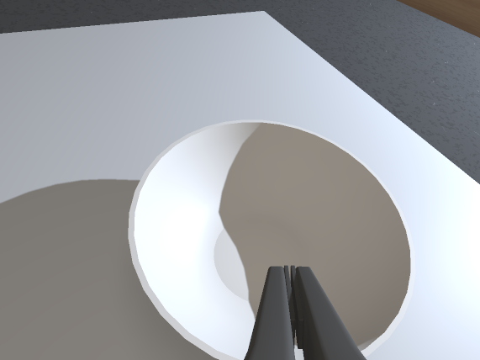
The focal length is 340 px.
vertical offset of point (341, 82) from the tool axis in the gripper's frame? Up: 10.0 cm.
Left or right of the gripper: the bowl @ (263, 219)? Left.
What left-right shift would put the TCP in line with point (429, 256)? Right: 12.8 cm.
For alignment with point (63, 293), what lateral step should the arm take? Left: 13.4 cm.
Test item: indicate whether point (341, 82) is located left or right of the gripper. Right.
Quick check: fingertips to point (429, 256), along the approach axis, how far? 13.7 cm.
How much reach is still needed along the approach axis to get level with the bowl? 12.8 cm.
